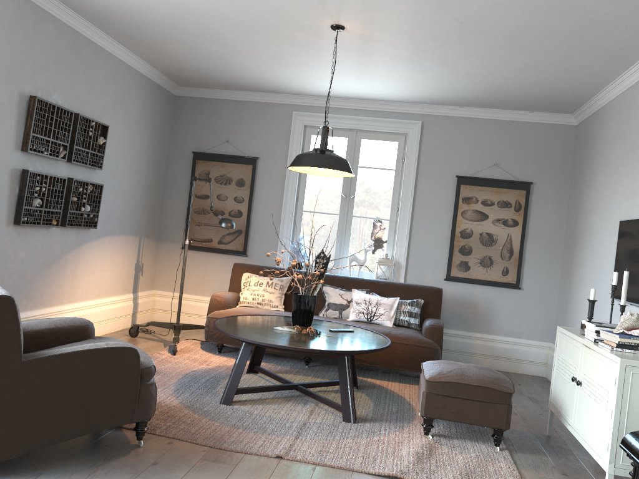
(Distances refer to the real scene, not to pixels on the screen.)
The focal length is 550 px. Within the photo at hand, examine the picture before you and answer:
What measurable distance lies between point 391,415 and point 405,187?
9.38 ft

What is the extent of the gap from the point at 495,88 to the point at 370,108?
145 centimetres

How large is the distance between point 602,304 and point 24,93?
187 inches

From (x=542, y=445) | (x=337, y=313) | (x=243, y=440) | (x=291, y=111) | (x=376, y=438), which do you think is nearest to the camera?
(x=243, y=440)

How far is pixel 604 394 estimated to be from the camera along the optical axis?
9.37ft

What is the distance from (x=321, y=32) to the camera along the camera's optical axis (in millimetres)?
4207

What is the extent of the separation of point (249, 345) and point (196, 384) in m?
0.58

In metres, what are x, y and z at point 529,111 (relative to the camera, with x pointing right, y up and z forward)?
(2.20, 1.30, 5.79)

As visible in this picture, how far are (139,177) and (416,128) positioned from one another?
3018 mm

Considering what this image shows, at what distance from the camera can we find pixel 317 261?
6.24 m

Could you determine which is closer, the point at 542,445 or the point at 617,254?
the point at 542,445

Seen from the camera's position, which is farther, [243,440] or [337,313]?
[337,313]

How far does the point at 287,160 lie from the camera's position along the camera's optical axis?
6268 mm

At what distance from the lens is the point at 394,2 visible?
140 inches

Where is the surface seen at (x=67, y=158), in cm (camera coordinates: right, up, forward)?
(-209, 64, 459)

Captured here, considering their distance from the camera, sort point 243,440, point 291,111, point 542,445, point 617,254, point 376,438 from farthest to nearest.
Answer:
1. point 291,111
2. point 617,254
3. point 542,445
4. point 376,438
5. point 243,440

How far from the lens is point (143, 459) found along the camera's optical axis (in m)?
2.73

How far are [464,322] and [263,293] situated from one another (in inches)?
86.7

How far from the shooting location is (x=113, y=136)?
527cm

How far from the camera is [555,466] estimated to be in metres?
3.26

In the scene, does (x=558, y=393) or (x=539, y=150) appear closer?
(x=558, y=393)

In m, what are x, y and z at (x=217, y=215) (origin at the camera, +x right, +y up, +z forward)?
(-0.91, 0.18, 4.95)

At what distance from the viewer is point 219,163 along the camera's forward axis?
6.34 metres
